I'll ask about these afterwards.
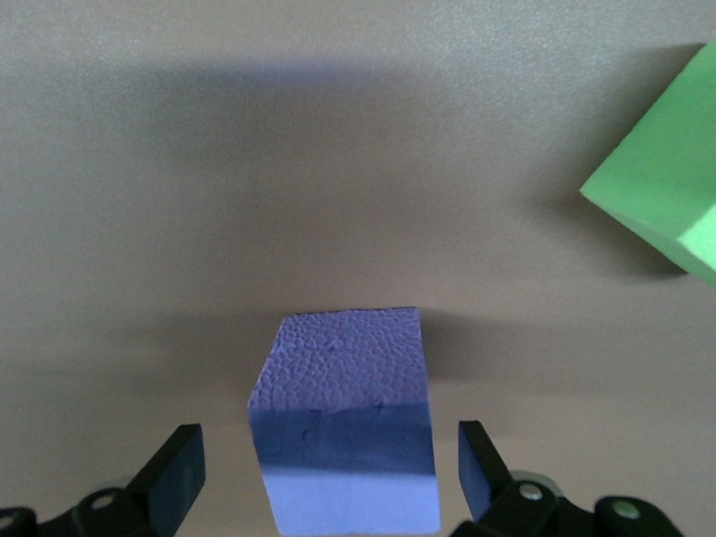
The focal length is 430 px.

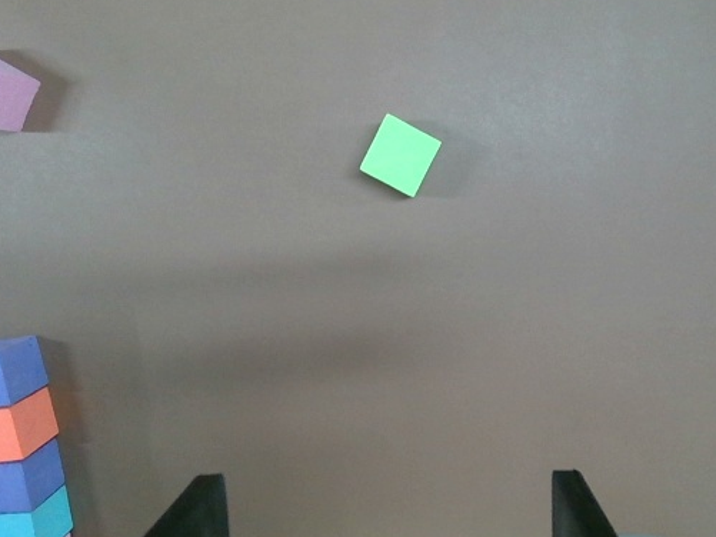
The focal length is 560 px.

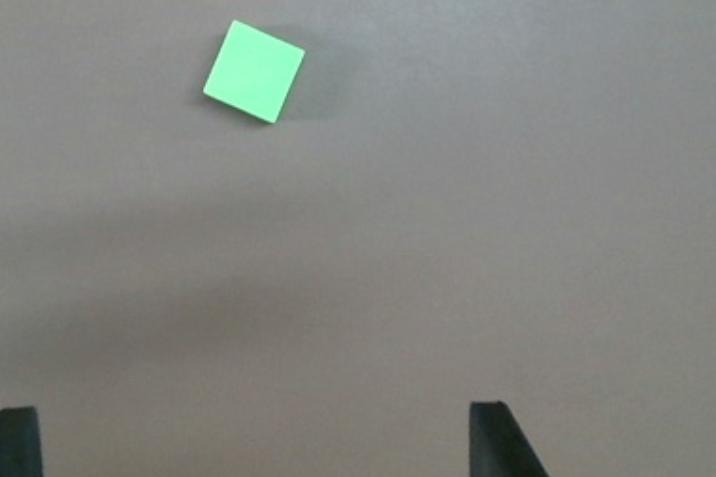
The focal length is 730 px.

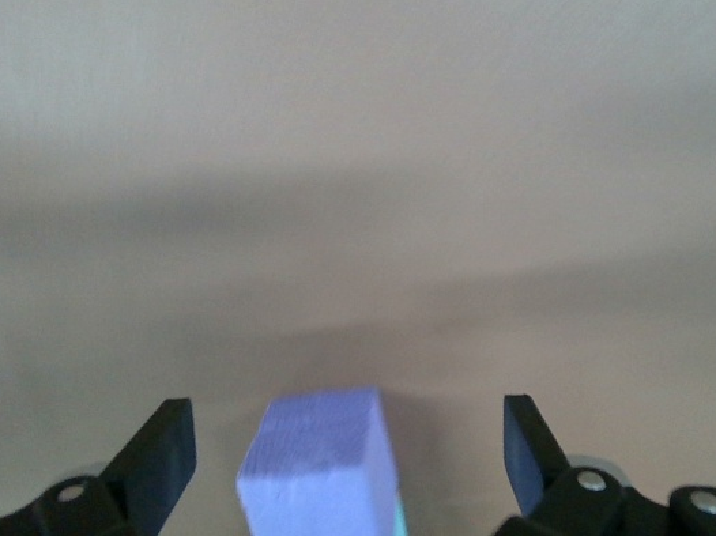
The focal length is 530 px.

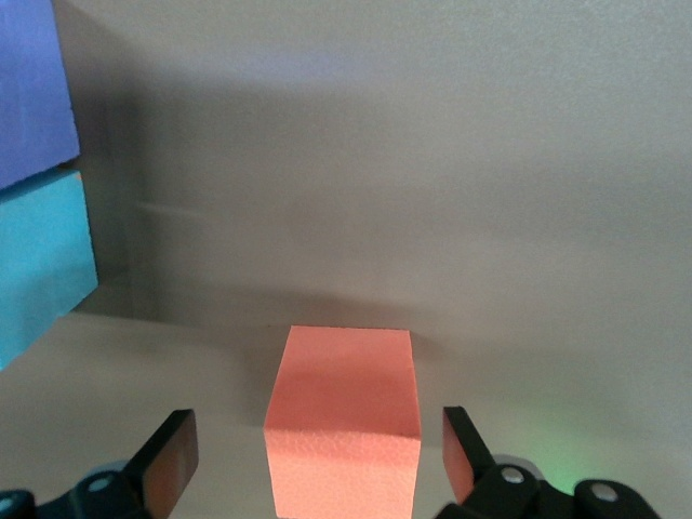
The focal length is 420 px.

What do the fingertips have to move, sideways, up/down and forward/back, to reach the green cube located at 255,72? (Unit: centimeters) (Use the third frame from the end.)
2.4 centimetres to the left / 7.1 centimetres up / 40.7 centimetres forward

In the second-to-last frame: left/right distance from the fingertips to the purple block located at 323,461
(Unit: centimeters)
1.5 centimetres to the left

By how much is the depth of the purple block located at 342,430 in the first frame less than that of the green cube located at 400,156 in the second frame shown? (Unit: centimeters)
41.0 centimetres

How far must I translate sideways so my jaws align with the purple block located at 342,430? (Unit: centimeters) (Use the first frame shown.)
0.5 centimetres to the right

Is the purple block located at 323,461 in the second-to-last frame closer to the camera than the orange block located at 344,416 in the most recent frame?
Nope

